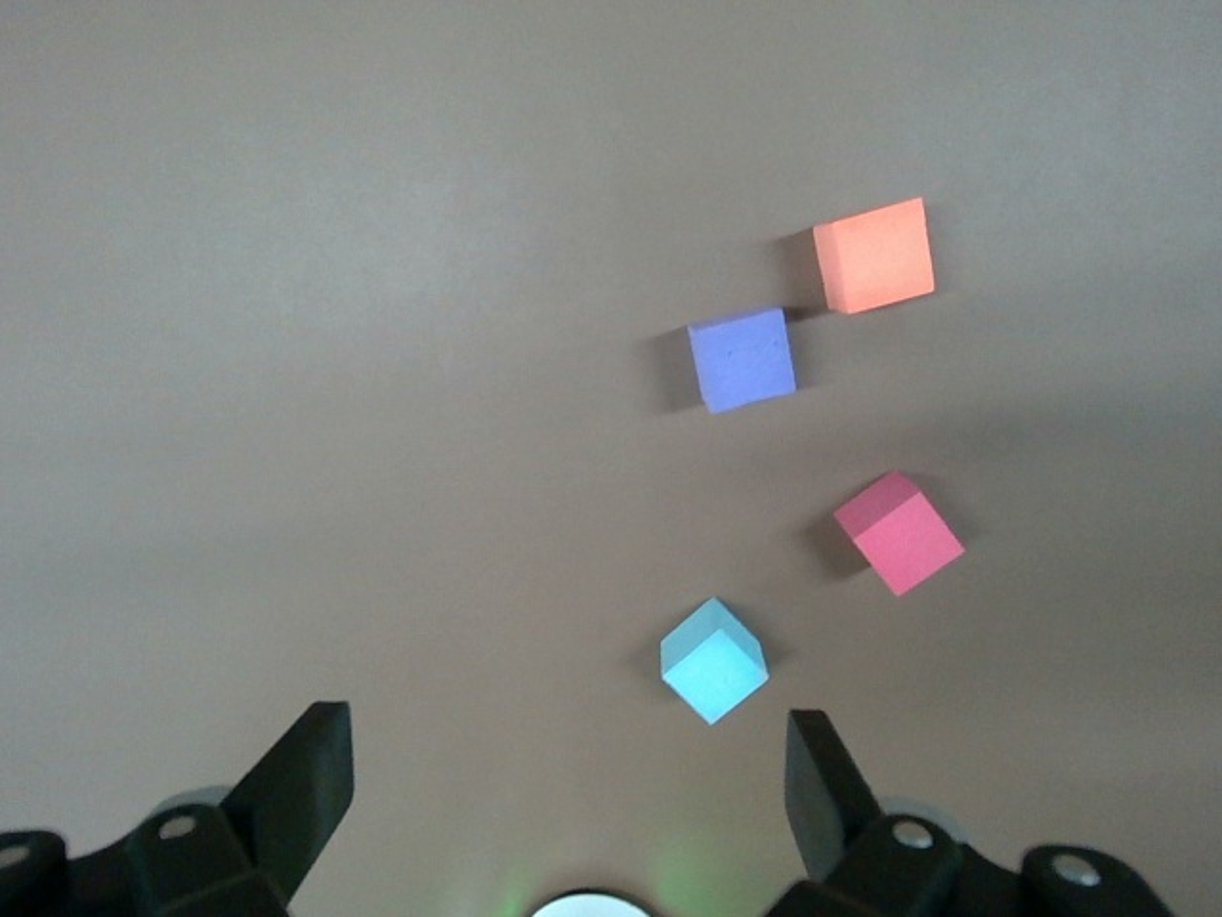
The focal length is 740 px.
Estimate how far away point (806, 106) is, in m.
0.524
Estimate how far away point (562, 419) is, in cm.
58.8
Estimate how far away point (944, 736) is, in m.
0.649
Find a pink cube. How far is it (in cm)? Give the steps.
Position in the image: (888, 520)
Edges: (867, 489), (931, 575)
Apparent span = √((931 − 867)² + (575 − 489)²) = 107 px
True span ≈ 7.9 cm
Depth = focal length × true span ÷ apparent span = 740 × 7.9 ÷ 107 = 54.6 cm
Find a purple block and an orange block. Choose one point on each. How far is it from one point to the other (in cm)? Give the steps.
Purple block: pixel (739, 352), depth ≈ 51.1 cm
Orange block: pixel (875, 262), depth ≈ 49.2 cm
Difference across the image ≈ 10.5 cm
Depth difference = 51.1 − 49.2 = 1.9 cm
Distance = √(difference across the image² + depth difference²) = √(10.5² + 1.9²) = 10.7 cm
